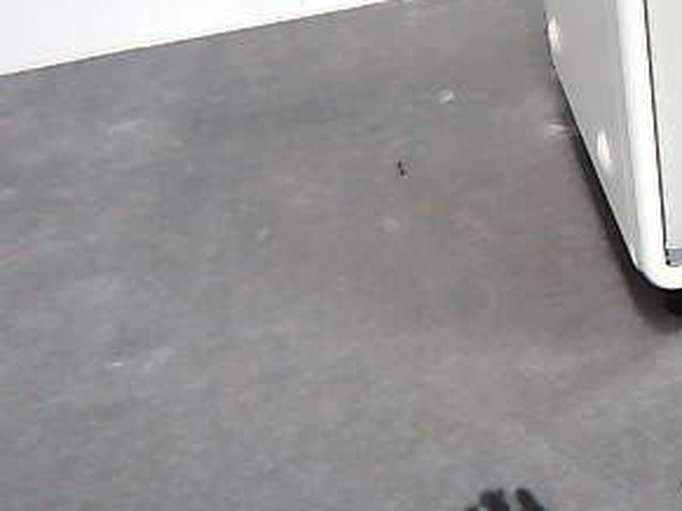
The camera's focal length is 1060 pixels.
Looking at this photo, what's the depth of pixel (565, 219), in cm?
It's about 42.5 centimetres away.
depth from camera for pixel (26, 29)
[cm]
About 73.8 centimetres from the camera.
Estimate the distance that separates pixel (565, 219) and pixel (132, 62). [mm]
The distance is about 392 millimetres.
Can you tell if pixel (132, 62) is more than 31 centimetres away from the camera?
yep
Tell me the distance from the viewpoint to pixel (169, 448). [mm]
358 millimetres from the camera.
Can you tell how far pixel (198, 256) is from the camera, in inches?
18.6 inches, roughly.
